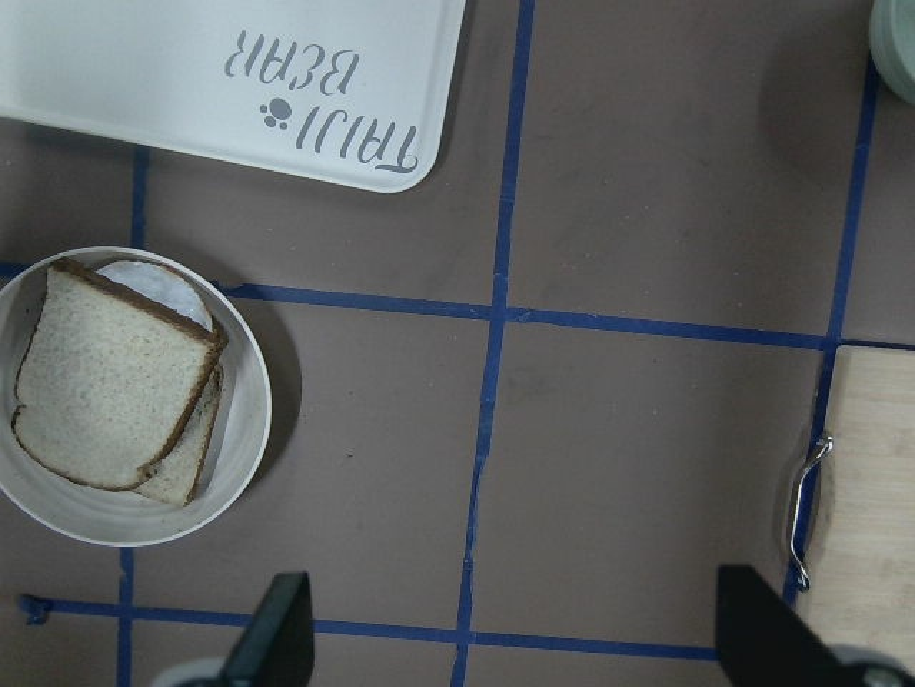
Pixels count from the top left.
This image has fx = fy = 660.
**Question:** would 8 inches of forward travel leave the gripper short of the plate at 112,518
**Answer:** yes

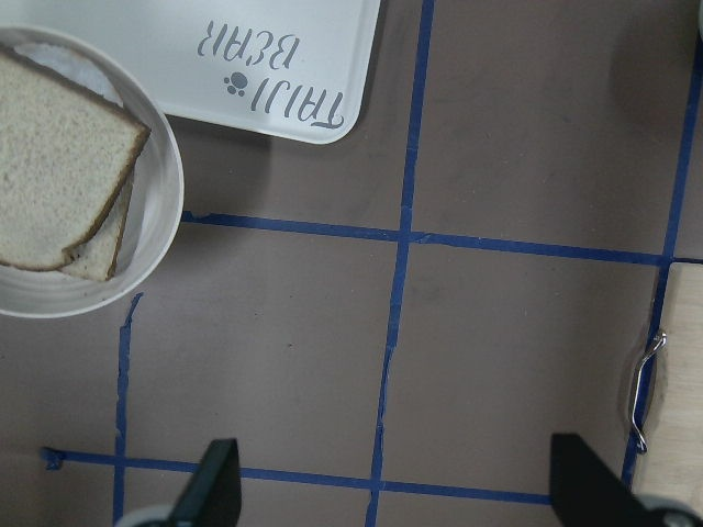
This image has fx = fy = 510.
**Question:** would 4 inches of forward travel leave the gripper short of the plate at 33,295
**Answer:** yes

